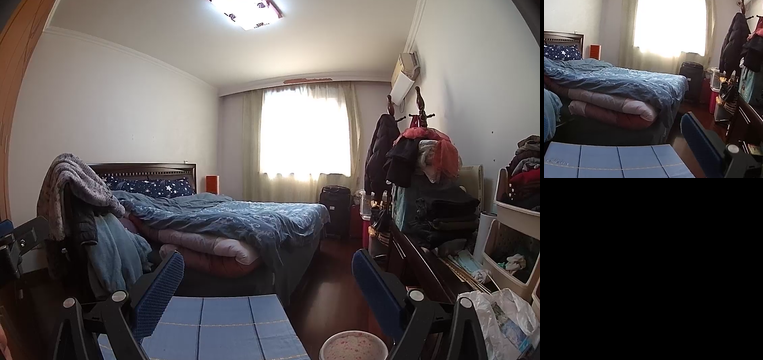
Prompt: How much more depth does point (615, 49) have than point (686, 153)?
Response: 6.6 feet

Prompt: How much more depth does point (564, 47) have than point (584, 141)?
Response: 4.3 feet

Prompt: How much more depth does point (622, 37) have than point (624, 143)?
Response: 8.5 feet

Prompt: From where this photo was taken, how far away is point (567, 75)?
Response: 3.4 feet

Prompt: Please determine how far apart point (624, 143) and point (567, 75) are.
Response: 2.0 feet

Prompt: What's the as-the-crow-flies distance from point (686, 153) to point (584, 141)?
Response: 3.5 feet

